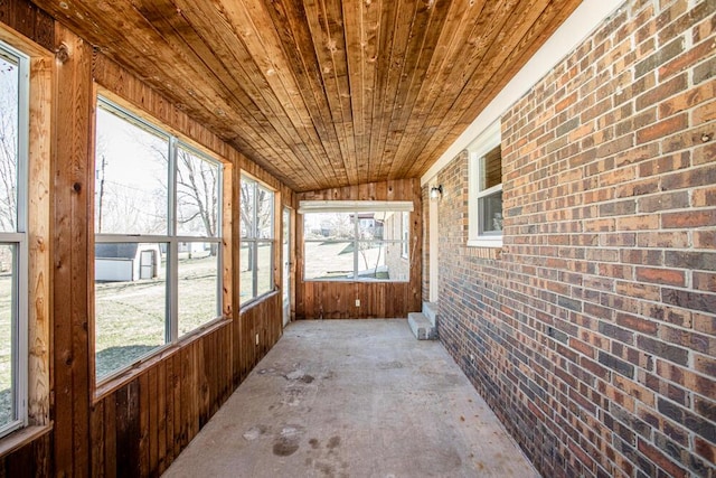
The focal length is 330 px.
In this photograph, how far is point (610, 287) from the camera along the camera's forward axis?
4.85 feet

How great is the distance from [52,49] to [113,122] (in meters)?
0.51

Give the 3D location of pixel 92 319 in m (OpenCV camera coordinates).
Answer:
(-1.27, 0.39, 1.56)

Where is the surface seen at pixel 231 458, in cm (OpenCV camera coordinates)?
(-87, 151, 224)

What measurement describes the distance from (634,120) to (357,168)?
3.67 meters

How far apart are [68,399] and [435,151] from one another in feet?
13.5

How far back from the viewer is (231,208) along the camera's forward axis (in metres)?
3.12

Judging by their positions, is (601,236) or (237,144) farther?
(237,144)

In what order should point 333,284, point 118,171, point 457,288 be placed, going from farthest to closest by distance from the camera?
point 333,284 > point 457,288 > point 118,171

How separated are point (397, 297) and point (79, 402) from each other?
5202mm

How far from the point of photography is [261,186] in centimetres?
445

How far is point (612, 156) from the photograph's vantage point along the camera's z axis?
4.79ft

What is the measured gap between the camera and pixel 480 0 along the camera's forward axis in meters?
1.44

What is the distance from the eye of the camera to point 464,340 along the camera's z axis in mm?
3531

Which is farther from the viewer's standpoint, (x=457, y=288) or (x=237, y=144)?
(x=457, y=288)

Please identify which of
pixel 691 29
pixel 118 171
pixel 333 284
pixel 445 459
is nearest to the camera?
pixel 691 29

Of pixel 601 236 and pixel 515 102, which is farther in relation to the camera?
pixel 515 102

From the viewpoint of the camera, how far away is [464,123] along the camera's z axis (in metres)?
3.22

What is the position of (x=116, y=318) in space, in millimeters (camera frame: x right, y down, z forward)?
(-1353, 446, 1825)

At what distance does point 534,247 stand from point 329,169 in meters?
3.10

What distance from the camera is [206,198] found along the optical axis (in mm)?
2873

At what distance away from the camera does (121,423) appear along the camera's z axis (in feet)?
5.68

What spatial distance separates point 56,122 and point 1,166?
0.26 meters
